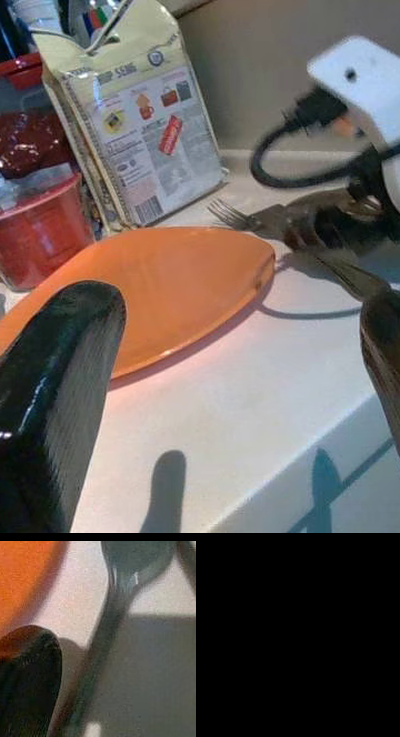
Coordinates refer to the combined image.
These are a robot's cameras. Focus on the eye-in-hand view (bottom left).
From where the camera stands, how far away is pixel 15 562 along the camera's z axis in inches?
4.95

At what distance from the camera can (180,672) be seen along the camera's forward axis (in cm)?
11.7

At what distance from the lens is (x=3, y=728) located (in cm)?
7.2

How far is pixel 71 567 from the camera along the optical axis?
135 millimetres

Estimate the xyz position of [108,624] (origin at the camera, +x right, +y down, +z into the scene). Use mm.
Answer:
(3, -4, 125)

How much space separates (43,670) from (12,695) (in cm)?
1.9

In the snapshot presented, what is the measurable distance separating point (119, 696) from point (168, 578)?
45 millimetres

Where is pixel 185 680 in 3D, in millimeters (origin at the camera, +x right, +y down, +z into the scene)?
(25, 12, 116)

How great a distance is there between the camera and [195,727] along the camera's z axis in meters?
0.109

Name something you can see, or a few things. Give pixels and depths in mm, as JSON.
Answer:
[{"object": "metal fork", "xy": [130, 546], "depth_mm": 140}]

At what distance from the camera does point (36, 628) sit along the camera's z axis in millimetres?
105

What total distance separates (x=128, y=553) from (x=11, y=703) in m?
0.079

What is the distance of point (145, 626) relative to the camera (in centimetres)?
12.4

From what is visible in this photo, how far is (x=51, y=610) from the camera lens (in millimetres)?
126
